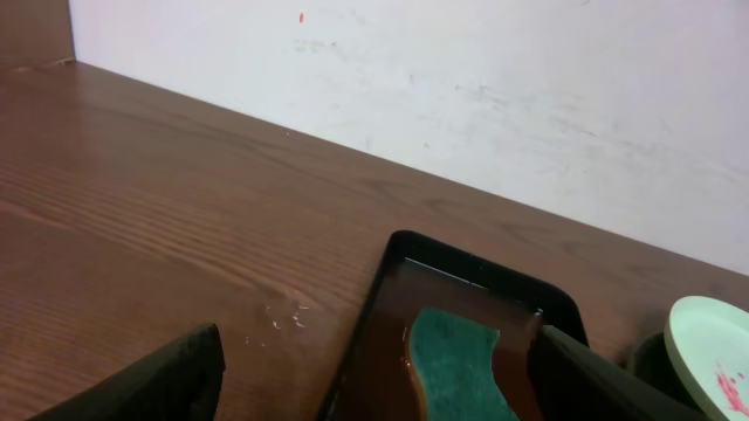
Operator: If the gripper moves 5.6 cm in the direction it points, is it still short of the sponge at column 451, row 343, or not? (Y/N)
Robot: Y.
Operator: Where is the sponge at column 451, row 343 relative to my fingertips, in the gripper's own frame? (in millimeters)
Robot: Right 55 mm, down 138 mm, forward 138 mm.
